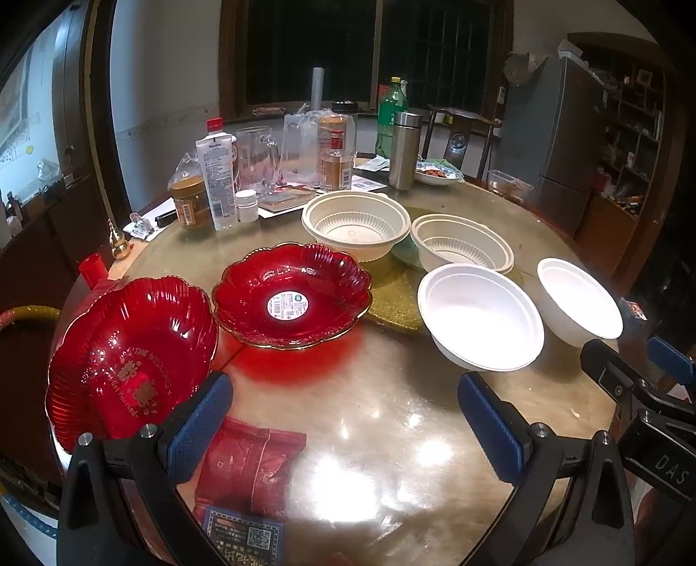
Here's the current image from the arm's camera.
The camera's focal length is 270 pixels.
Estimate how far from the lens the surface at x=198, y=136 is. [millimetres] -> 1250 millimetres
How far into the scene is the surface at x=549, y=415, counting from the camera in millimetres? -> 215 millimetres
the surface at x=442, y=386 vs the surface at x=456, y=206, which is further away -> the surface at x=456, y=206
How much is the distance from the surface at x=198, y=136 to the surface at x=549, y=415 in millimetres? -> 1890 millimetres
Distance from camera: which is greater, the surface at x=118, y=291 or the surface at x=405, y=479? -> the surface at x=118, y=291
Estimate how far from the lens the surface at x=212, y=490 is. [millimetres] -> 147 millimetres
What is the true 3D distance from the surface at x=118, y=291 to the surface at x=442, y=386 in millimetres? -> 363 millimetres
